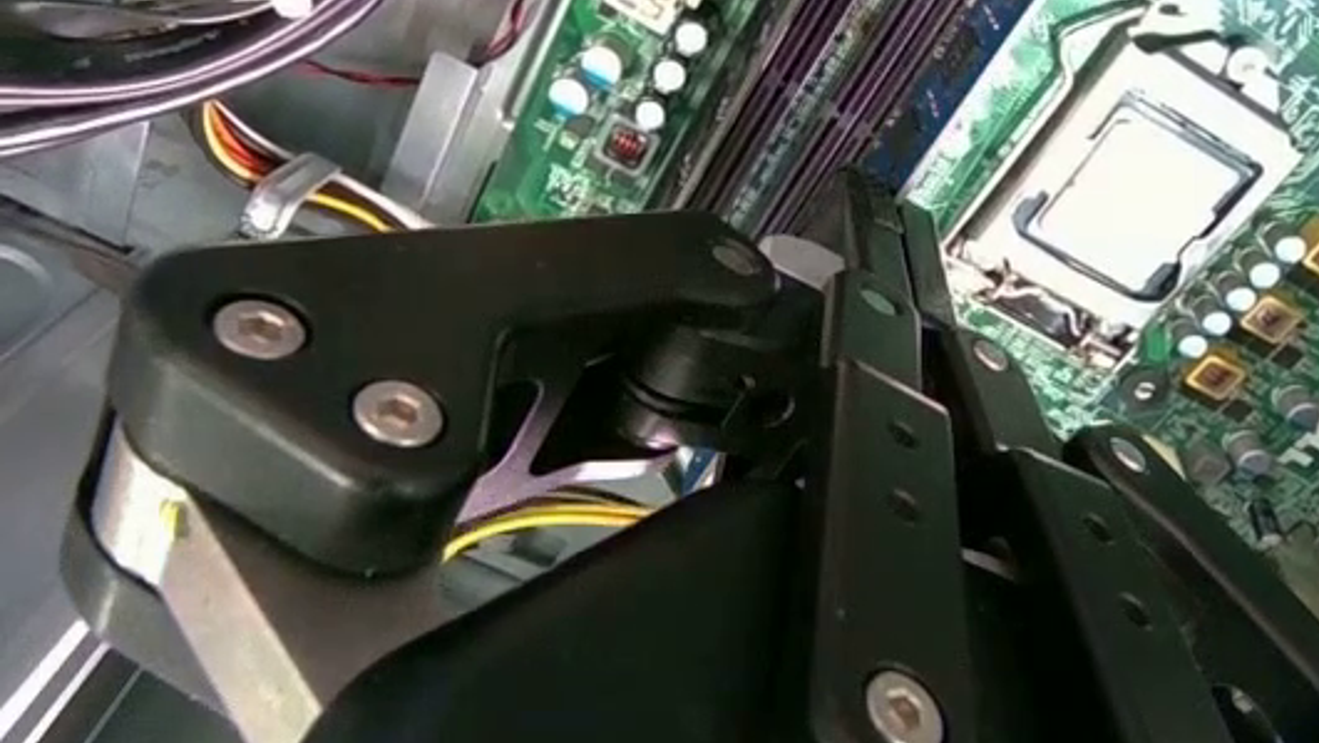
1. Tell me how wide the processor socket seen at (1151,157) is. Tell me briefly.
My estimate is 5.8 cm.
